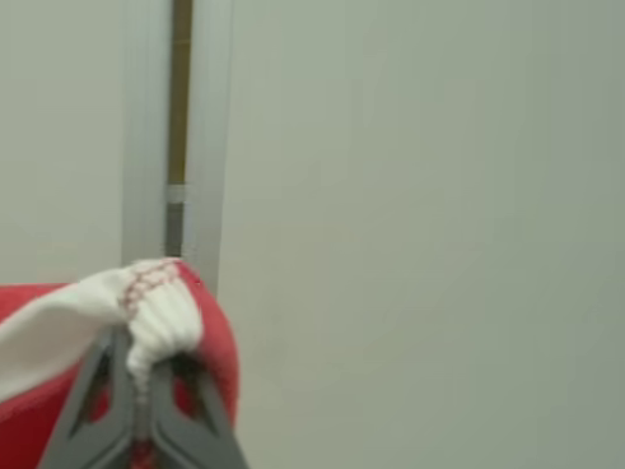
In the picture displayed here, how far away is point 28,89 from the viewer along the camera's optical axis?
18.71 inches

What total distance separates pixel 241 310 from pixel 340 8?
22.9 centimetres

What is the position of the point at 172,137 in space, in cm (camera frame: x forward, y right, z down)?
(48.0, -10.5, -7.6)

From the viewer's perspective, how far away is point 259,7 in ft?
1.571

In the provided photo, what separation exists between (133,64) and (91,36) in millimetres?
42

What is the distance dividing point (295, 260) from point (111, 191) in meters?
0.153

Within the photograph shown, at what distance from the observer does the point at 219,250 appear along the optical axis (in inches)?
19.42

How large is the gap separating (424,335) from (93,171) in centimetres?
28.1

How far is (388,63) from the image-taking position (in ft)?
1.582

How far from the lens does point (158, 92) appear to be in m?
0.476

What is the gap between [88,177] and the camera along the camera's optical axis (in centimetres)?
48.3

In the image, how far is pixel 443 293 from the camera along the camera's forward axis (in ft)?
1.635

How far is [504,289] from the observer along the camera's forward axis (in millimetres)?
498

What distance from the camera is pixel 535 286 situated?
0.497 m

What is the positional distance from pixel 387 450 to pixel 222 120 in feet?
0.934

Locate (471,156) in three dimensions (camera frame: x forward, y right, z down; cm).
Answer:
(48.7, 10.3, -5.2)

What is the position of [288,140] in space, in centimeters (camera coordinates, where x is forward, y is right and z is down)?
(48.7, -1.9, -6.9)

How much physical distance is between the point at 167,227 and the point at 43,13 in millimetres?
195
